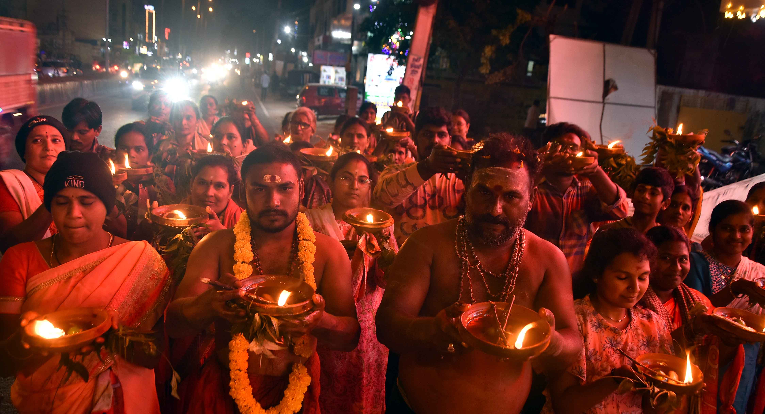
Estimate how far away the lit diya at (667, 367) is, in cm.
229.1
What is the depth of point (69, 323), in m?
1.873
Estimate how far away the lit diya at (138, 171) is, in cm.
379.5
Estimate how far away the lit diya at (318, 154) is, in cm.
462.1
